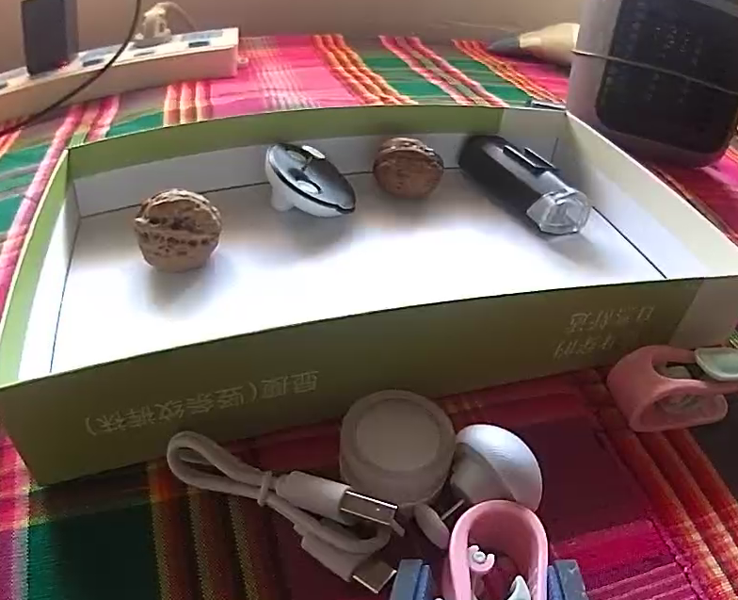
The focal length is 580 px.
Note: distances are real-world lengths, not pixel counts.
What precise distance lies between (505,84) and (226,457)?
0.41 meters

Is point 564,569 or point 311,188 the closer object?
point 564,569

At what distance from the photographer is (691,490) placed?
142 mm

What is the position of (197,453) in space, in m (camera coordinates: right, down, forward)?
(-0.042, 0.035, 0.132)

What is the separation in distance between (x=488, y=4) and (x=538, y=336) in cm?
57.7

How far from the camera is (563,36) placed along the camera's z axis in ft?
1.66

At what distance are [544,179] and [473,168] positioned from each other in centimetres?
4.0

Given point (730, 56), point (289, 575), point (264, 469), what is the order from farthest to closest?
point (730, 56)
point (264, 469)
point (289, 575)

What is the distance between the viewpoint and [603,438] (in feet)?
0.51

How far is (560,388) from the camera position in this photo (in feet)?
0.56

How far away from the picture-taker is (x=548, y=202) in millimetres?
230

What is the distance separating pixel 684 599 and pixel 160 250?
0.637 feet

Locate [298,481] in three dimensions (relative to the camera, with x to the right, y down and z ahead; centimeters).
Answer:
(-1.6, 3.9, 12.3)

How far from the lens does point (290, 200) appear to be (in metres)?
0.22

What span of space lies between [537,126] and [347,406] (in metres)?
0.20

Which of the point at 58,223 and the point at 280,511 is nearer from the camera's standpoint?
the point at 280,511

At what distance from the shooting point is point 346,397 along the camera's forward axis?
148 mm

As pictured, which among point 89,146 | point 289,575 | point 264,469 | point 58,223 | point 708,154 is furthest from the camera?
point 708,154

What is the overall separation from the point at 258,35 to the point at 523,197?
1.496 ft

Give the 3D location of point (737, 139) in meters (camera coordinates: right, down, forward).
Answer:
(0.329, -0.170, 0.453)

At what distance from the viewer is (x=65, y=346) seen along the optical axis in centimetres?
17.3

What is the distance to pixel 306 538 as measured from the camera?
12.3 cm
